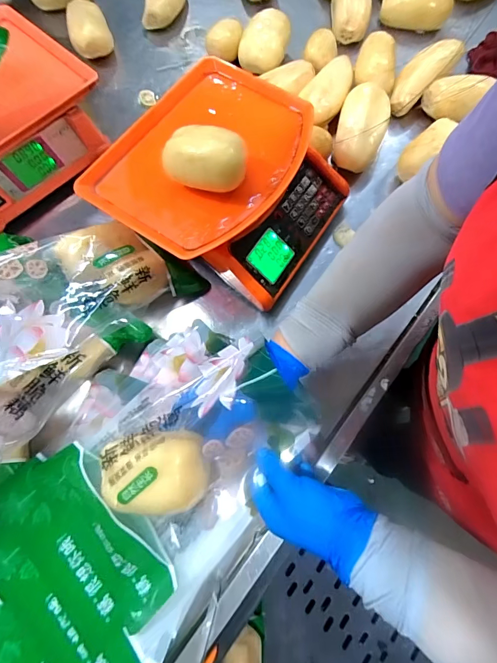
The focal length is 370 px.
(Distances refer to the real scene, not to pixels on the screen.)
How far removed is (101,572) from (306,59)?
0.810 metres

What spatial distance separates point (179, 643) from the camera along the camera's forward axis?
1.409 ft

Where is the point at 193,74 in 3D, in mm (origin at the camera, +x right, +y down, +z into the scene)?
(-79, -376, 498)

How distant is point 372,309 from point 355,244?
68mm

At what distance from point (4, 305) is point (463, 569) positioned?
50.6 centimetres

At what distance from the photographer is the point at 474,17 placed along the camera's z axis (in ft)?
2.189

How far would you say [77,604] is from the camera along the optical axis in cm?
43.8

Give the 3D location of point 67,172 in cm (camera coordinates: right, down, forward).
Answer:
(-28.8, -26.2, 59.2)

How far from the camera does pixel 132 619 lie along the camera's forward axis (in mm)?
425

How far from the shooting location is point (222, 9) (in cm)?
73.9

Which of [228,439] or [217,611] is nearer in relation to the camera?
[228,439]

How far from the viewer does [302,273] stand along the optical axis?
53.5cm

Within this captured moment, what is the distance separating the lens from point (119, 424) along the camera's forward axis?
18.92 inches

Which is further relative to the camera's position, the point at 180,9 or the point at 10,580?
the point at 180,9

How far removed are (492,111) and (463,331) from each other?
15.4 centimetres

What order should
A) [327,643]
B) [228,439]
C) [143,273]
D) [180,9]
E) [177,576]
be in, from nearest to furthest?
[228,439] → [177,576] → [143,273] → [327,643] → [180,9]

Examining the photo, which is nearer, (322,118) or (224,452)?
(224,452)

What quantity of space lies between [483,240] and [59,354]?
41.4cm

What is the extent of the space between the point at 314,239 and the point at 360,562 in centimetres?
38.2

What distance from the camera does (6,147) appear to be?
506 mm

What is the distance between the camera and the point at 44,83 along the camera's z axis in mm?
523

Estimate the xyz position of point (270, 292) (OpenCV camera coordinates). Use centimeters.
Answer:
(3.2, -5.8, 49.7)

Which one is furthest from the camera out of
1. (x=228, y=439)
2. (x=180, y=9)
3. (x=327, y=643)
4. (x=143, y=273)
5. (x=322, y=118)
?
(x=180, y=9)
